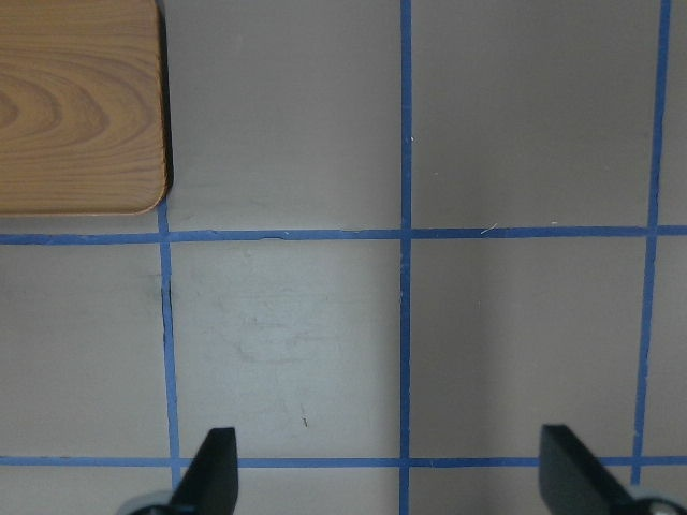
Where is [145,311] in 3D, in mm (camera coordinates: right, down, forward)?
(-206, 56, 505)

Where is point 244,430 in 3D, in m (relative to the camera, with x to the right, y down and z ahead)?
(-0.108, 0.182, 0.517)

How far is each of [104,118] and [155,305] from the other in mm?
189

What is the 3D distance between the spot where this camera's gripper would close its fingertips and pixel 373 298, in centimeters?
33.9

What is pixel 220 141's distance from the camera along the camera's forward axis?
48.4 centimetres

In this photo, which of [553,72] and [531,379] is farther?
[531,379]

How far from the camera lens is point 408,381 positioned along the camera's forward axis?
0.51m

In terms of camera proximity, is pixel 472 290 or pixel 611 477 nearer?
pixel 611 477

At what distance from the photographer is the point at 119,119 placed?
480 millimetres

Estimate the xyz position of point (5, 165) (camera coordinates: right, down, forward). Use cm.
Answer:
(-33.8, -9.0, 48.7)

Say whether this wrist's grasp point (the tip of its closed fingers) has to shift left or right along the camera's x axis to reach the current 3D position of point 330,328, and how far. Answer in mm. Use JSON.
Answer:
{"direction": "left", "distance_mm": 30}

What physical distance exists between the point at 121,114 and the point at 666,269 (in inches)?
21.82

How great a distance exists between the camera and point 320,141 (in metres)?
0.48

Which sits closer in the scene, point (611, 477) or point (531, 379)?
point (611, 477)

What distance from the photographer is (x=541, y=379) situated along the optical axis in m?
0.51

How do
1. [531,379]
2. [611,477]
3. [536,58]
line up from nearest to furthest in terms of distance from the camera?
[611,477] → [536,58] → [531,379]

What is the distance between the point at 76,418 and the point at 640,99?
649mm

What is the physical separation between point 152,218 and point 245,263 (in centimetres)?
10.1

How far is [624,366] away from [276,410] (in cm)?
35.7

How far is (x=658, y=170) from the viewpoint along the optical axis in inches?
18.85

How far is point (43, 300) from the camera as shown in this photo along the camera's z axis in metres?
0.51

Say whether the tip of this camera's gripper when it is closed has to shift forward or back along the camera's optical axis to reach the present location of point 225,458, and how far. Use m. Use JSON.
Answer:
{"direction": "back", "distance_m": 0.028}

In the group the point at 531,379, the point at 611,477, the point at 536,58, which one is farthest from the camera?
the point at 531,379

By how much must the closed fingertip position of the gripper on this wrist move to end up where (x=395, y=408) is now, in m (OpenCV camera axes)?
(0.037, 0.098, 0.351)

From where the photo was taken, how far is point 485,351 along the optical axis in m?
0.50

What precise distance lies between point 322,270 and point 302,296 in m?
0.03

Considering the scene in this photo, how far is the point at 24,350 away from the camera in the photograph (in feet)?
1.68
